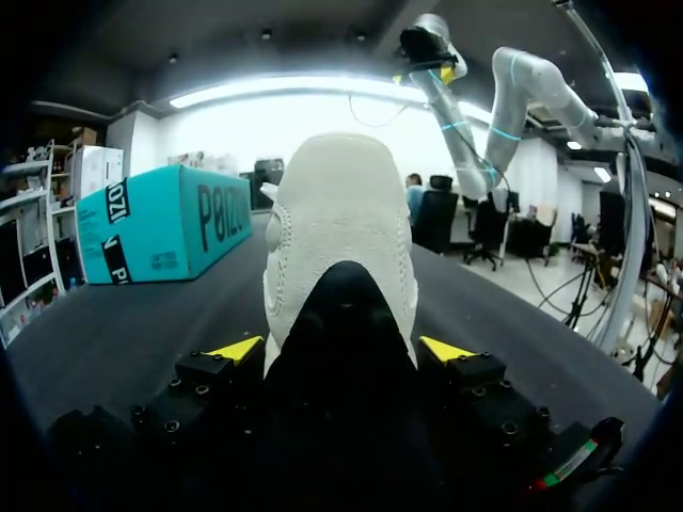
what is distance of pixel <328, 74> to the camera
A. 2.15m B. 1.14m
A
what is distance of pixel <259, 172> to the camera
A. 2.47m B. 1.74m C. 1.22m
A
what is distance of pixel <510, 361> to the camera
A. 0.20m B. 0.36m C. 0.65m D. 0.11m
D
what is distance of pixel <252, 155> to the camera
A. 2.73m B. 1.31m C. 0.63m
A
